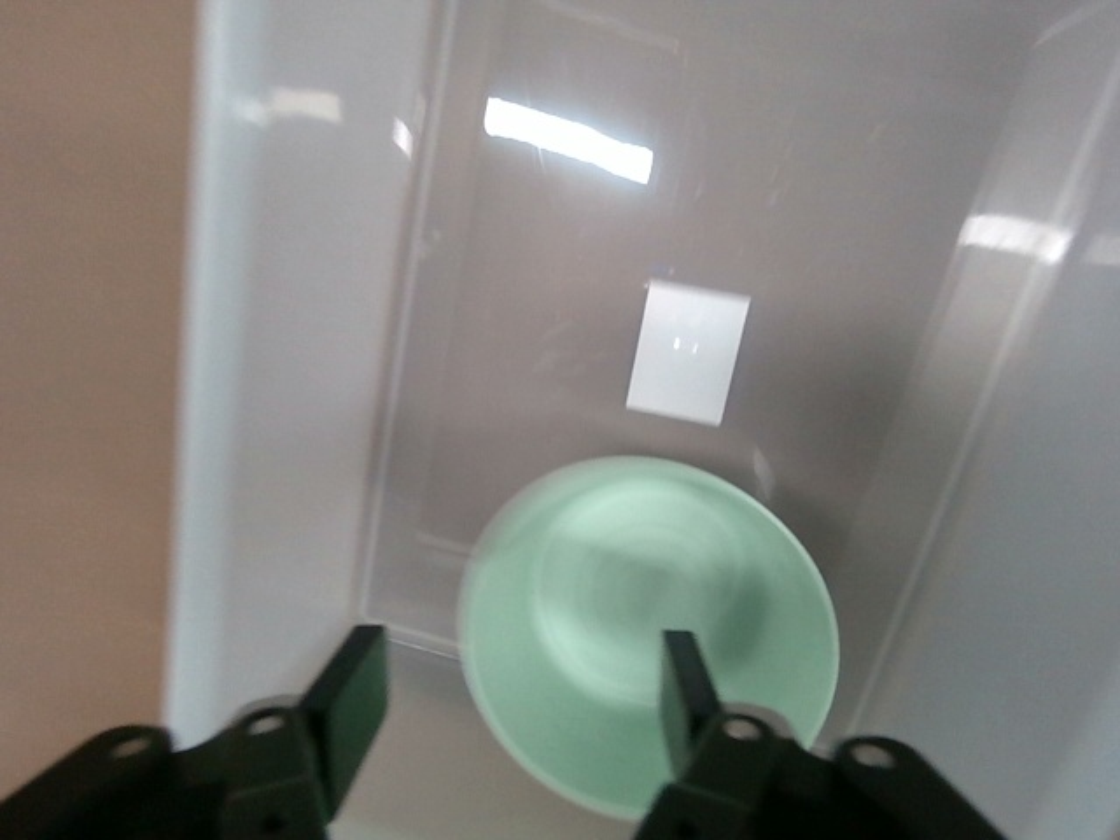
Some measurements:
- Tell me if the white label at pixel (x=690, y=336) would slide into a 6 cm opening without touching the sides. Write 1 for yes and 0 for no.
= 1
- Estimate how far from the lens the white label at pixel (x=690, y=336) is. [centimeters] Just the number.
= 24
